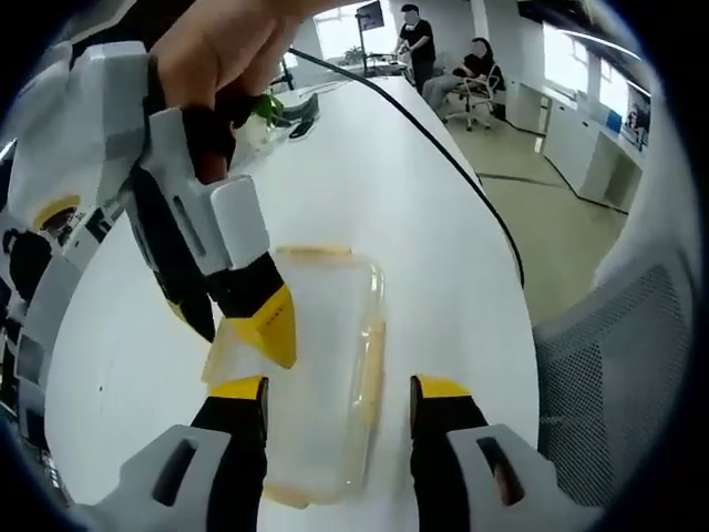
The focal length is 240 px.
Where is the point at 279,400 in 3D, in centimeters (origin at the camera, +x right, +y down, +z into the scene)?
(-6.4, 11.9, 18.1)

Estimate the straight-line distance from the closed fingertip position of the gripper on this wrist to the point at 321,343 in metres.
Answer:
0.092

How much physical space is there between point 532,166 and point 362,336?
2.540 metres

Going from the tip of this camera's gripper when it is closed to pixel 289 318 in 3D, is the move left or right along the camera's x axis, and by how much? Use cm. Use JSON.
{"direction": "left", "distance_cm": 2.6}

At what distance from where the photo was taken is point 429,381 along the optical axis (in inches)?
3.70

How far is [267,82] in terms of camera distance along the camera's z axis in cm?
9.5

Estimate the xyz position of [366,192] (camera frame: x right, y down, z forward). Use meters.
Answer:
(0.024, -0.114, 0.341)

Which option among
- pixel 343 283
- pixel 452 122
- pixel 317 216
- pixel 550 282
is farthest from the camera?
pixel 452 122

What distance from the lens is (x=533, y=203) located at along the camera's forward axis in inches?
53.70

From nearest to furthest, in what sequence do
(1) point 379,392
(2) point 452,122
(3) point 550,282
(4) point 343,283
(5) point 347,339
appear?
1. (1) point 379,392
2. (5) point 347,339
3. (4) point 343,283
4. (3) point 550,282
5. (2) point 452,122

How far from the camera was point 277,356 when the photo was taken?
0.105 m

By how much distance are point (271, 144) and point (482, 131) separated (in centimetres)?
278.0

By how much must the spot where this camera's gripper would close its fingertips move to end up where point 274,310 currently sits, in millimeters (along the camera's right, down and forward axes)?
(-30, -32, -29)

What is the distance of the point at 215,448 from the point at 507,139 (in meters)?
3.193

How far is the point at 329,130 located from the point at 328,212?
36.0 cm

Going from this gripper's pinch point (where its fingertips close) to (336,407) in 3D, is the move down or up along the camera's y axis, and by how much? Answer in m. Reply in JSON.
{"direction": "down", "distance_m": 0.066}

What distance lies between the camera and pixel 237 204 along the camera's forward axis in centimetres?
7.0

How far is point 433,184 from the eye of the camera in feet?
1.086

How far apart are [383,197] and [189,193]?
0.968 ft

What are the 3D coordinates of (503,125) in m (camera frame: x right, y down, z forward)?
(2.138, -1.989, 2.299)

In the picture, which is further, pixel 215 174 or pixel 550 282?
pixel 550 282

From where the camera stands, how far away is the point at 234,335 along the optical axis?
8.98 inches

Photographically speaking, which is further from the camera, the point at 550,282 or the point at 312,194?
the point at 550,282

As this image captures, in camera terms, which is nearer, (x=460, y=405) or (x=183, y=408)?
(x=460, y=405)

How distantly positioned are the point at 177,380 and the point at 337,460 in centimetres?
20.4

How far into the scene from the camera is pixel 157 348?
228 millimetres

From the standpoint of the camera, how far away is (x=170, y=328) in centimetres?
24.6
